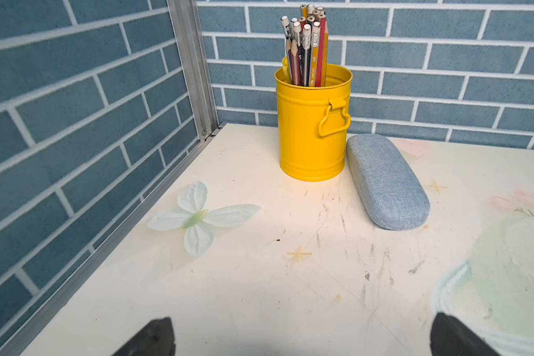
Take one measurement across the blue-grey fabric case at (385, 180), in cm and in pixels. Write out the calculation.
True size ≈ 6.7 cm
Opposite edges: (359, 194), (410, 168)
Size in pixels = sqrt((410 - 359)^2 + (194 - 168)^2) = 57 px
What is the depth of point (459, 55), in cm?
38.2
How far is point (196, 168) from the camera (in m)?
0.385
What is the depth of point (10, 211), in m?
0.253
